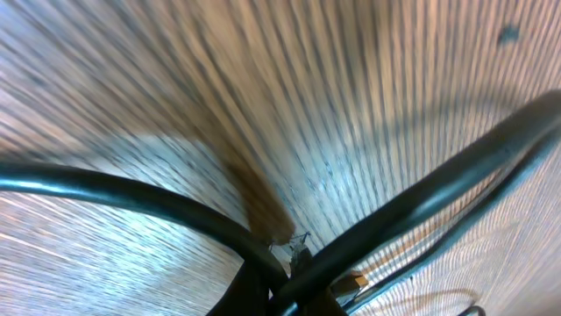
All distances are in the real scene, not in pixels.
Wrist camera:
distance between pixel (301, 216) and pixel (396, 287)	11 centimetres
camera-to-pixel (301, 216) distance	9 centimetres
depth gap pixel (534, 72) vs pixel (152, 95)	2 centimetres
